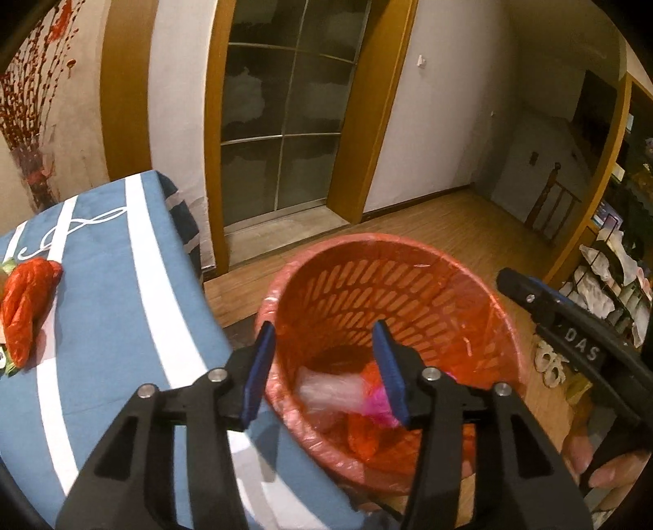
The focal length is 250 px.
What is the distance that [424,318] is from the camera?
34.3 cm

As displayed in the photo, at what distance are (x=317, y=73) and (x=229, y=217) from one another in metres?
0.960

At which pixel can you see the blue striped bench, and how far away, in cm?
(123,285), 16.9 cm

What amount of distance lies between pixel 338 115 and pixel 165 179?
1295 millimetres

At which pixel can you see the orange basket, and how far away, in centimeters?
[482, 285], 26.6 centimeters

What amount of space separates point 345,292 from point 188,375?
0.233 metres

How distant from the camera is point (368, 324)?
39.0cm

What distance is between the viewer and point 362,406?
0.920ft

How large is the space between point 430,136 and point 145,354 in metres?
2.103

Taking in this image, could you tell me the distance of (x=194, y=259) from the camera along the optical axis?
56.0cm

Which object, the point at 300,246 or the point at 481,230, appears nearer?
the point at 300,246

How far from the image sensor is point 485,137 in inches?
95.76

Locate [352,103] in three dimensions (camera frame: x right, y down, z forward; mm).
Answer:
(168, -995, 1287)

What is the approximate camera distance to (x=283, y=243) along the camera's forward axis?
1.419m

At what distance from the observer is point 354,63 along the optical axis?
1.136 m

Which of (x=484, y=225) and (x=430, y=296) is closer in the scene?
(x=430, y=296)

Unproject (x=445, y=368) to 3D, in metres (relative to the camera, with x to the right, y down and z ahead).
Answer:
(0.173, 0.147, 0.308)

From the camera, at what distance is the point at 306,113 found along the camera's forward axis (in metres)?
1.213

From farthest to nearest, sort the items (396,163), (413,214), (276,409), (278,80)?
(413,214), (396,163), (278,80), (276,409)

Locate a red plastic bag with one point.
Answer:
(27,298)
